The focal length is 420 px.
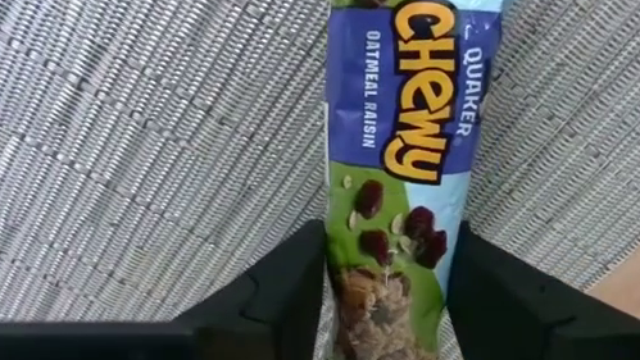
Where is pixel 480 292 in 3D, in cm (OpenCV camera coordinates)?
(3.1, 2.2, 7.9)

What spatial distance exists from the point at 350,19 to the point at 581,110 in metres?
0.059

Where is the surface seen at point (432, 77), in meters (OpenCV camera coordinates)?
(0.020, -0.018, 0.072)

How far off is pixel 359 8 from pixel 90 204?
7.6 centimetres

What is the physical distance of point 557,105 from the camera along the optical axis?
0.090 meters

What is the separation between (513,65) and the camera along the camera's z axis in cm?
8.7

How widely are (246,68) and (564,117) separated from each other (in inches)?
2.86

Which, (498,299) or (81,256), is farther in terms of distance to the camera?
(81,256)

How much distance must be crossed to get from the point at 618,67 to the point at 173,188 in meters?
0.105

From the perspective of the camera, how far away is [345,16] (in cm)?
7.2

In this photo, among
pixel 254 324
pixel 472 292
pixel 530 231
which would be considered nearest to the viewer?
pixel 254 324

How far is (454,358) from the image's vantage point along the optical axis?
0.122 m

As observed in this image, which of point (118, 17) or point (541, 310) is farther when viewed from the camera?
point (118, 17)

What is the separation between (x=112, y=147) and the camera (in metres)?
0.096

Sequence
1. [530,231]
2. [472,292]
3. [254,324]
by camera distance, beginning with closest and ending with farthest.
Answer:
1. [254,324]
2. [472,292]
3. [530,231]

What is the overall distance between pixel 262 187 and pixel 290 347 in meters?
0.041

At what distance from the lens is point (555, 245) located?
104mm

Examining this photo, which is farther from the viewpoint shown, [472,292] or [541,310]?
[472,292]

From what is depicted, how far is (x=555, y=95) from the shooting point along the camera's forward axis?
9.0 centimetres

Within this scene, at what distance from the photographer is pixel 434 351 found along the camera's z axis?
0.295 feet

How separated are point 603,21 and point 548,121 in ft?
0.077

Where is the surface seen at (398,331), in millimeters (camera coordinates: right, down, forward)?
(17, 32, 87)

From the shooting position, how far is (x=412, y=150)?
7.6cm
